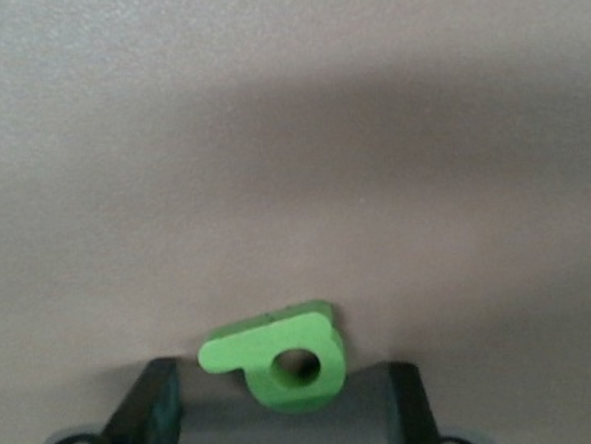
Question: From the camera, how far is point (430,427)?
[1] 0.089 metres
[2] 0.128 metres
[3] 0.062 metres
[4] 0.184 metres
Answer: 2

Question: Estimate how far from the lens point (229,443) is.
[1] 0.082 metres
[2] 0.165 metres
[3] 0.335 metres
Answer: 2

Question: Report the depth value at point (175,186).
[1] 0.247 metres
[2] 0.147 metres
Answer: 2

Question: At what distance from the camera does point (140,276) appear?
[1] 0.256 metres
[2] 0.154 metres
Answer: 2

Question: Say the depth of point (140,295).
[1] 0.471 metres
[2] 0.820 metres
[3] 0.270 metres
[4] 0.155 metres
Answer: 4

